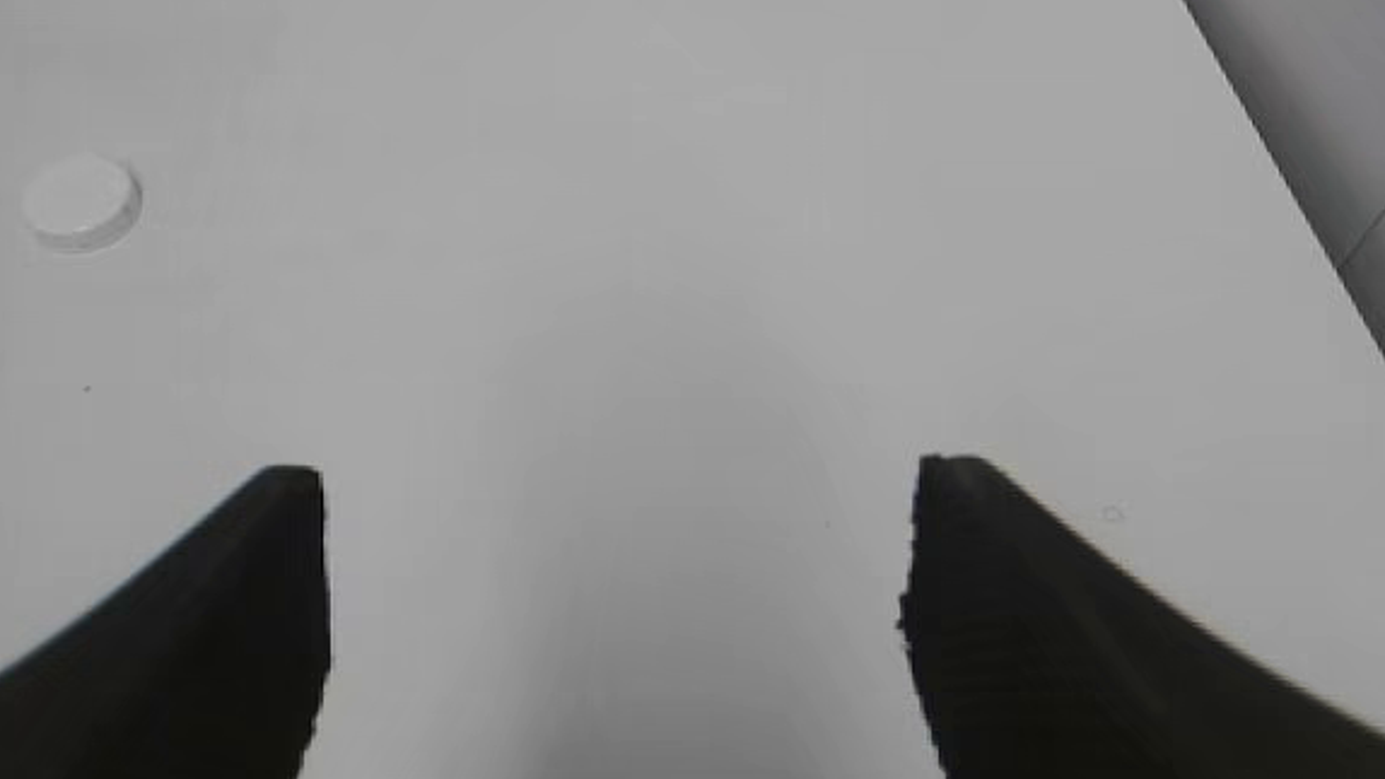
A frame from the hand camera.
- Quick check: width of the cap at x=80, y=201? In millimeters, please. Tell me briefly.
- A gripper closing on the cap at x=80, y=201 needs an opening of about 43 millimeters.
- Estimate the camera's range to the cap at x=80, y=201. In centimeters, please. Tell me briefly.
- The camera sees the cap at x=80, y=201 at a depth of 44.9 centimeters.
